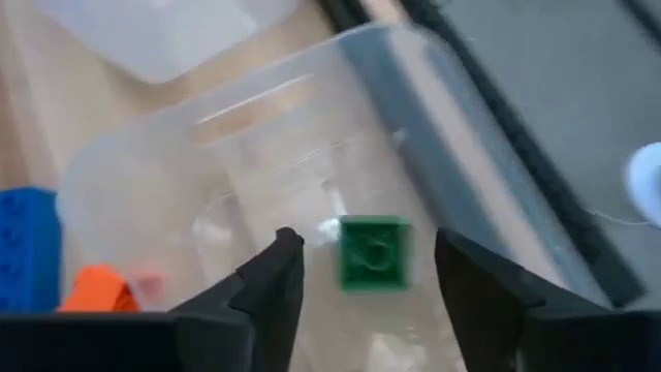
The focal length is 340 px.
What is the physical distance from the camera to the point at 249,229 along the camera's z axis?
0.596 ft

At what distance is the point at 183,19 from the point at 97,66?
0.198 feet

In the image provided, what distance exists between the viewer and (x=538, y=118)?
19.6 centimetres

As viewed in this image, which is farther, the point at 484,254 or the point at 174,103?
the point at 174,103

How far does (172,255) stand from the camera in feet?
0.589

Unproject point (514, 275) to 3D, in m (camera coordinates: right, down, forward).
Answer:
(0.039, 0.019, 0.072)

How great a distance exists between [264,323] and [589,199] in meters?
0.195

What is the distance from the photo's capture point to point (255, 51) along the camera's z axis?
0.684 ft

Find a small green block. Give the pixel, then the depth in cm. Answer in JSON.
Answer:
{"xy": [373, 251], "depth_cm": 15.6}

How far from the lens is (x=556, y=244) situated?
0.169m

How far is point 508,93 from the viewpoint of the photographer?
20.1 centimetres

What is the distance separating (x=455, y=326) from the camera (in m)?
0.090

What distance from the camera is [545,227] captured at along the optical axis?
0.560 ft

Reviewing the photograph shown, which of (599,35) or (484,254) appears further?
(599,35)

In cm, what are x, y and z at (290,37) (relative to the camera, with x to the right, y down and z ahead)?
(-2.8, -9.5, 21.1)

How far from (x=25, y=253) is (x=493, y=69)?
27.1 centimetres

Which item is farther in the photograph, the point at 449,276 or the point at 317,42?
the point at 317,42

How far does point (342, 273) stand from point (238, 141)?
3.86 inches
